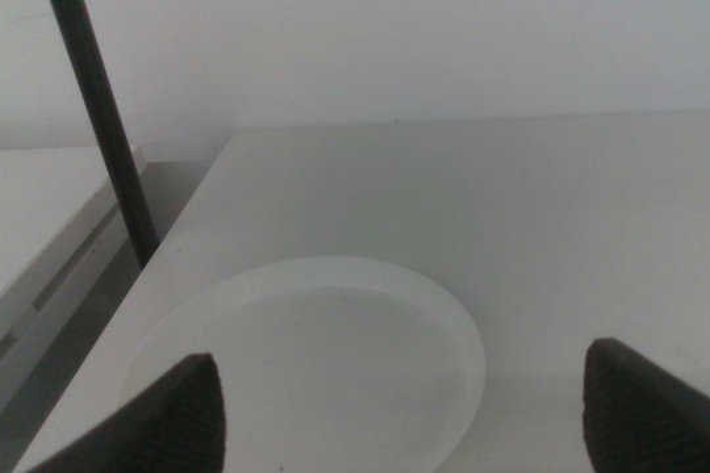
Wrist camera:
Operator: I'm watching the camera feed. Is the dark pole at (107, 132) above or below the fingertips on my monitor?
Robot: above
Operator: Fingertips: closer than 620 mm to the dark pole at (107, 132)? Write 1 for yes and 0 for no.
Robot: 1
